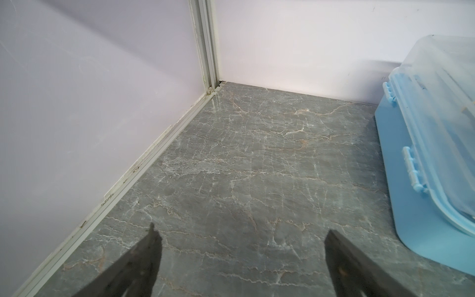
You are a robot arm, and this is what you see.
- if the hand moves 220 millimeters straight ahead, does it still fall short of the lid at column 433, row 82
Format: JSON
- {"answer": false}
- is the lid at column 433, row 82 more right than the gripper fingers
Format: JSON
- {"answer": true}
